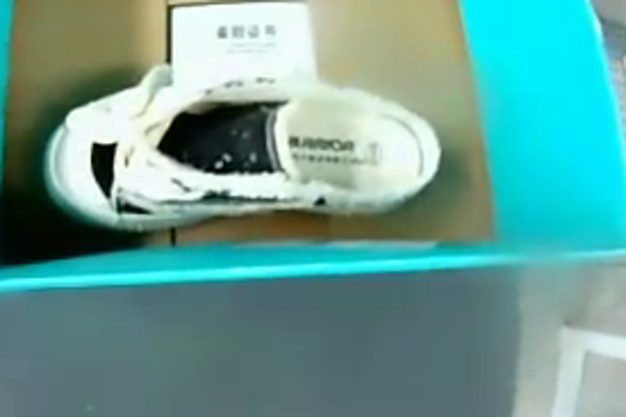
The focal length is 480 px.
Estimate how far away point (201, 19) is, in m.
0.343
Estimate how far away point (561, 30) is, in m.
0.224
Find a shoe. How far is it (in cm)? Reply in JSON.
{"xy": [149, 158], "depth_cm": 26.0}
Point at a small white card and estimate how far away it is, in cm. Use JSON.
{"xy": [244, 39], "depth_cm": 34.4}
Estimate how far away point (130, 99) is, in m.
0.267
